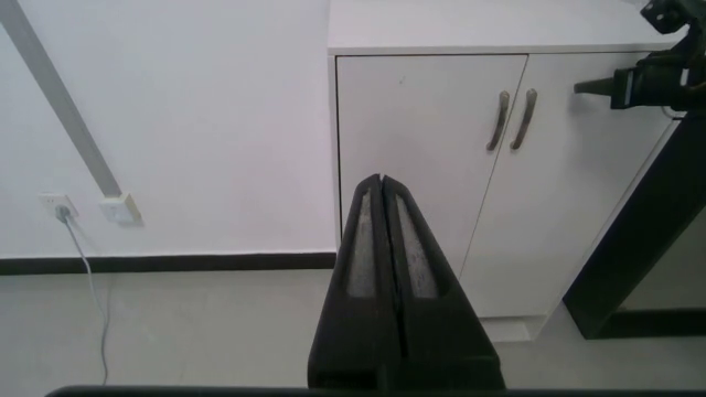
Does the camera see the point at (33, 293) at a greater distance than the point at (675, 174)? (yes/no) Answer: Yes.
Does the camera see the point at (300, 269) at a greater distance than the point at (677, 276)? (yes/no) Answer: Yes.
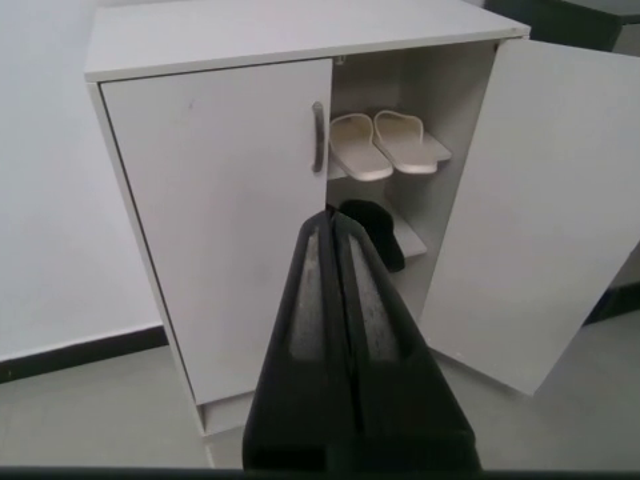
Does the camera see the point at (126, 443) at a greater distance than the point at (523, 139)? (yes/no) Answer: Yes.
Does the camera see the point at (483, 240) at a greater distance than the point at (510, 411)? (yes/no) Answer: No.
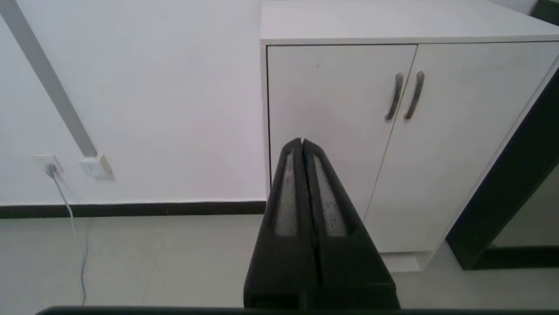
Does the camera see the point at (450, 33) at a greater distance than the point at (185, 45)? (yes/no) Answer: No.
Does the camera see the point at (208, 161) at a greater distance than the point at (229, 15)? (yes/no) Answer: Yes.
